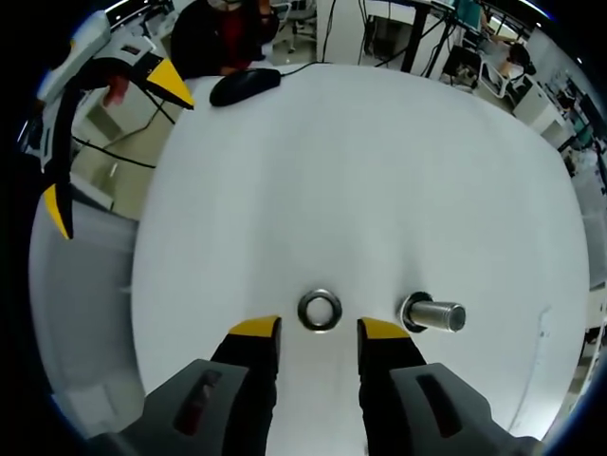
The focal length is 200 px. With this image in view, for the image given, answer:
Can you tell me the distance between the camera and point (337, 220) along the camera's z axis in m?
0.176

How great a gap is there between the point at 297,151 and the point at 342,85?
0.480 ft

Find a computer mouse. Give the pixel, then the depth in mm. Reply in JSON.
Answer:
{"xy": [244, 85], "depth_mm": 212}

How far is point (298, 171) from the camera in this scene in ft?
0.627

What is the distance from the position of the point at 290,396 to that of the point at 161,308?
152mm

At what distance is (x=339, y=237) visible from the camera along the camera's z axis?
0.171 meters

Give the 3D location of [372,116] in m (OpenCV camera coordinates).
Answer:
(0.077, -0.145, 0.214)

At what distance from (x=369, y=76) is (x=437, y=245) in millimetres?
278

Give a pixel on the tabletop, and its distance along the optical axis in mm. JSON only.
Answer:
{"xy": [361, 171], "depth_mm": 190}

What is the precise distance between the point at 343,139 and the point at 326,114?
4.6 centimetres

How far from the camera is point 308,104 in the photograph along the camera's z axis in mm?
222

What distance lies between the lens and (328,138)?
0.666ft

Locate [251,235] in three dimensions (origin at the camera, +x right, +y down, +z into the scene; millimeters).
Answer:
(-52, 2, 174)

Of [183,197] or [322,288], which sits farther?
[183,197]

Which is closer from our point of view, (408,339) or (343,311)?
(408,339)

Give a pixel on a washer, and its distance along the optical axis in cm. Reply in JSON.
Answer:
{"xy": [320, 310], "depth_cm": 15.4}

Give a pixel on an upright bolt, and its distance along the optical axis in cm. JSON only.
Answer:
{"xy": [435, 314], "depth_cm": 10.1}

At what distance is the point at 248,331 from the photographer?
3.35 inches

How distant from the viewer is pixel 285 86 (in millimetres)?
236

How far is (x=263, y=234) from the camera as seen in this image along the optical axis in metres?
0.174

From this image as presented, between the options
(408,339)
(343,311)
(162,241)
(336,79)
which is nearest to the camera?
(408,339)
